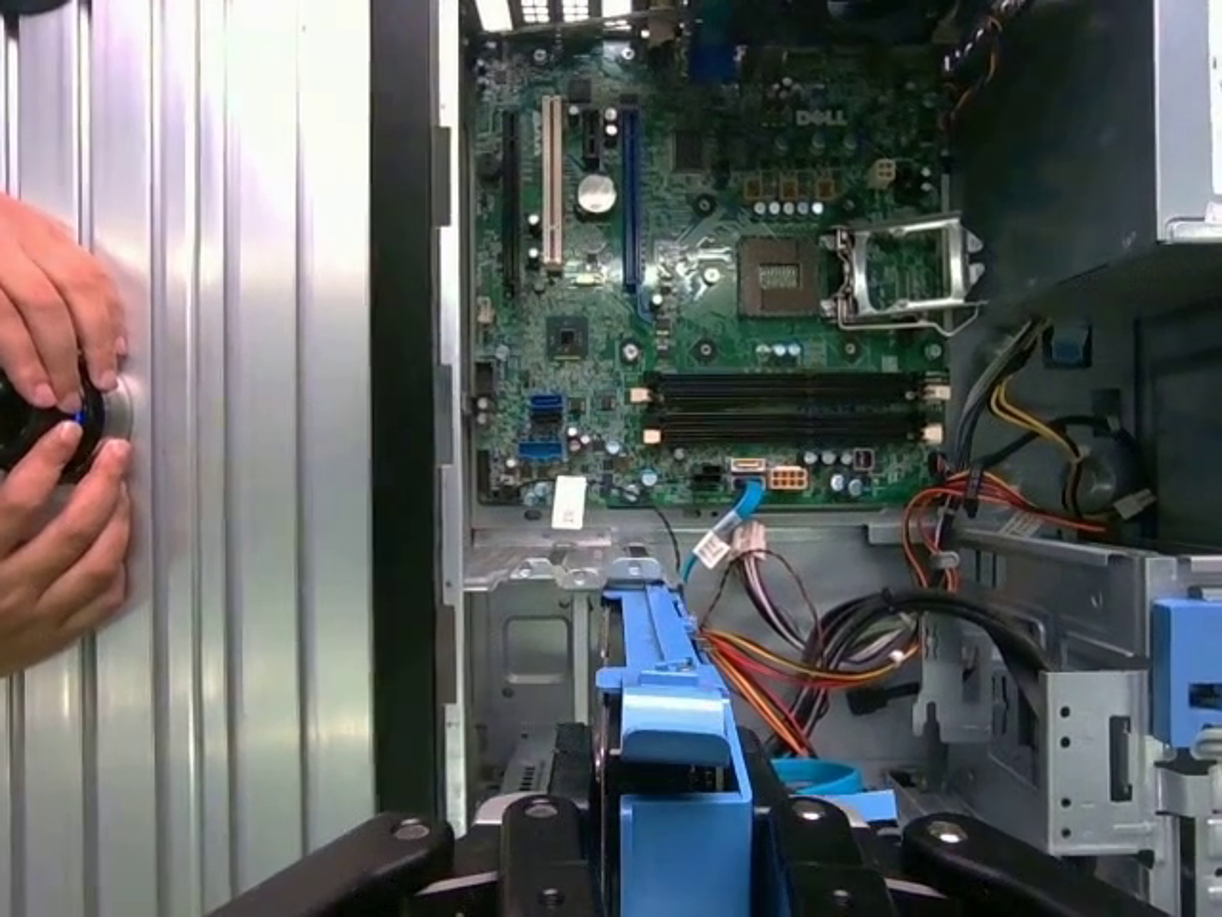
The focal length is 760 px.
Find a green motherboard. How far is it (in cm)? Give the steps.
Location: (663, 352)
Endpoints: (706, 85), (706, 503)
Size in the image = 503 - 85 = 418 px
True size ≈ 22.0 cm
Distance = focal length * true size / size in the image = 760 * 22.0 / 418 = 40.0 cm
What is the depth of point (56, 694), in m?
0.407
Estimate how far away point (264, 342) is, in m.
0.410
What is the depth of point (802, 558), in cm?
40.4
